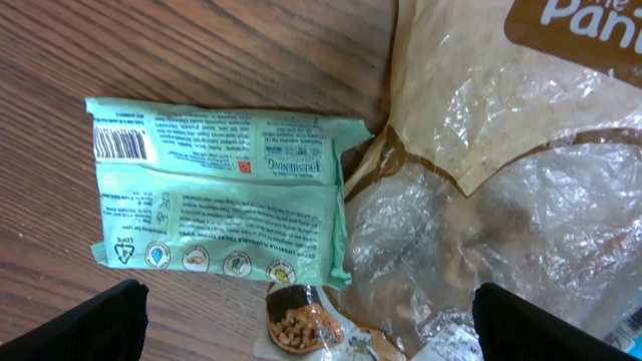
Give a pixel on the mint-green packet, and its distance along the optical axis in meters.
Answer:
[217, 191], 0.134 meters

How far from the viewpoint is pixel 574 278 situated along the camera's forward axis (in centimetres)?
11.4

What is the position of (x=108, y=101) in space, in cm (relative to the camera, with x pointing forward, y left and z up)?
(14.1, 9.2, 3.4)

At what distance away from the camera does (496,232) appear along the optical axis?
0.383ft

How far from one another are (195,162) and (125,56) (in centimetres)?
6.3

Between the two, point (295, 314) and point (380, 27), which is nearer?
point (380, 27)

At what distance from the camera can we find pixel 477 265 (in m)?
0.123

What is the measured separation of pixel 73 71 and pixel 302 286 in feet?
0.488

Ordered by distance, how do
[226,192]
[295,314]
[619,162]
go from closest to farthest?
[619,162] < [226,192] < [295,314]

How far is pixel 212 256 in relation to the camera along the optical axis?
137 mm

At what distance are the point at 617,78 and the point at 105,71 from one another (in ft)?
0.643

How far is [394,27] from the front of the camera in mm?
135

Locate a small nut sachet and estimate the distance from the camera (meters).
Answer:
(299, 320), 0.163 meters

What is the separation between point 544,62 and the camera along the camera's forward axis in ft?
0.322

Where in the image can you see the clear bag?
(503, 201)

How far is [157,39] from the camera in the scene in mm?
144

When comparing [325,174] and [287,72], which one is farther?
[287,72]

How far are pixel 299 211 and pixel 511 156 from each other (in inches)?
3.02

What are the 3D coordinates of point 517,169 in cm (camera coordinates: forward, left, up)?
(10.8, -6.6, 0.3)

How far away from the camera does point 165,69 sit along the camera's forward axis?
14.7 cm
